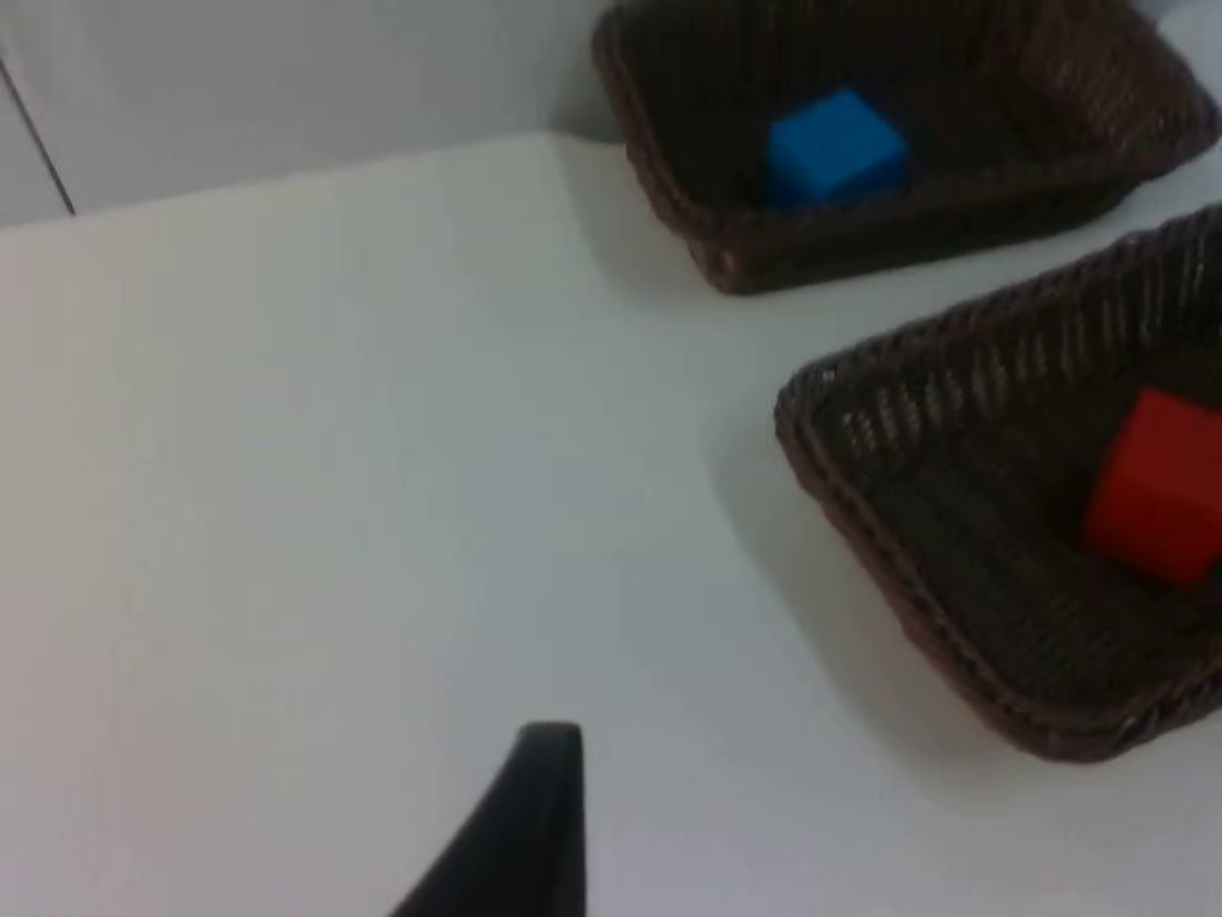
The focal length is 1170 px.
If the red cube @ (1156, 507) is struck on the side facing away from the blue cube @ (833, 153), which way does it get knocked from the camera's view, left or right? left
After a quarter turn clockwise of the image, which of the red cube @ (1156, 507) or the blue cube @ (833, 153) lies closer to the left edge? the red cube
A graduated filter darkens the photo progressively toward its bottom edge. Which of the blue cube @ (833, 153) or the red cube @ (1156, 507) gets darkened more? the red cube
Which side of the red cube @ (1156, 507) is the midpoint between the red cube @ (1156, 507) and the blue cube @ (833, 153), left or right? left
